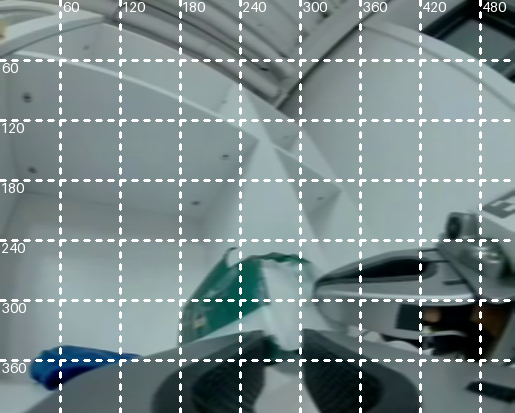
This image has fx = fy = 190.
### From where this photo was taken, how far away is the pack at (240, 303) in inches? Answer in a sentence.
Relative to the camera, the pack at (240, 303) sits at a depth of 4.6 inches.

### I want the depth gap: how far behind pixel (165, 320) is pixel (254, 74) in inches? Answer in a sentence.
The difference in camera distance, pixel (254, 74) minus pixel (165, 320), is 30.0 inches.

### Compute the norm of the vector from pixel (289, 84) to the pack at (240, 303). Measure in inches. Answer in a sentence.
Going straight from pixel (289, 84) to the pack at (240, 303) covers 59.8 inches.

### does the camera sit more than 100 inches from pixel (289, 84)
no

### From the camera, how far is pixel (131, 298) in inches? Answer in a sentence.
Pixel (131, 298) appears at a camera distance of 10.1 inches.

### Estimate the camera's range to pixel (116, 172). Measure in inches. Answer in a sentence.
The range from the camera to pixel (116, 172) is 11.4 inches.

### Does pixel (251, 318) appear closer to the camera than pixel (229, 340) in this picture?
no

